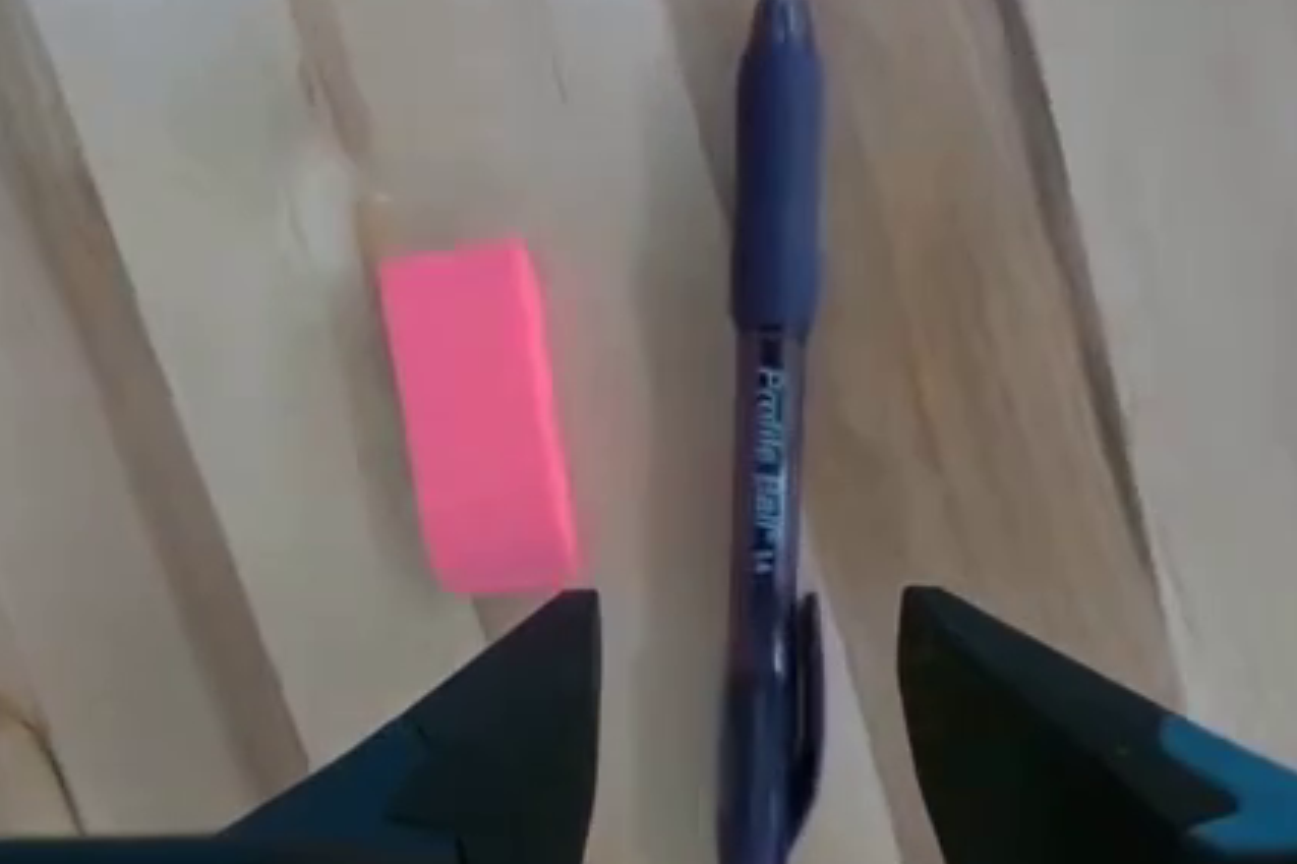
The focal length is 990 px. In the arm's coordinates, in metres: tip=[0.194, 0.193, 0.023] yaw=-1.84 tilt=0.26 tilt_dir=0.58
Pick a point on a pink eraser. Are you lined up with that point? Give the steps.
Pink eraser: at (480, 410)
Going straight down, the gripper lands at: (788, 556)
Error right in the image ≈ -0.043 m
Error up in the image ≈ 0.019 m
Image right, in the arm's axes = (cos(yaw), sin(yaw)) = (cos(-1.84), sin(-1.84)) = (-0.266, -0.964)
Image up, in the arm's axes = (-sin(yaw), cos(yaw)) = (0.964, -0.266)
Move = error right * image right + error up * image up = -0.043 * (-0.266, -0.964) + 0.019 * (0.964, -0.266) = (0.030, 0.036) m
Target = tip + move = (0.194, 0.193) + (0.030, 0.036) = (0.224, 0.229) m
Length of the move = sqrt(0.030^2 + 0.036^2) = 0.047 m
Lined up (within 0.02 m)? 0.047 >= 0.02, so no
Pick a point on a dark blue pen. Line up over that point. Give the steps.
Dark blue pen: at (764, 459)
Going straight down, the gripper lands at: (788, 556)
Error right in the image ≈ -0.004 m
Error up in the image ≈ 0.013 m
Image right, in the arm's axes = (cos(yaw), sin(yaw)) = (cos(-1.84), sin(-1.84)) = (-0.266, -0.964)
Image up, in the arm's axes = (-sin(yaw), cos(yaw)) = (0.964, -0.266)
Move = error right * image right + error up * image up = -0.004 * (-0.266, -0.964) + 0.013 * (0.964, -0.266) = (0.014, 0.000) m
Target = tip + move = (0.194, 0.193) + (0.014, 0.000) = (0.208, 0.193) m
Length of the move = sqrt(0.014^2 + 0.000^2) = 0.014 m
Lined up already (within 0.02 m)? 0.014 < 0.02, so yes
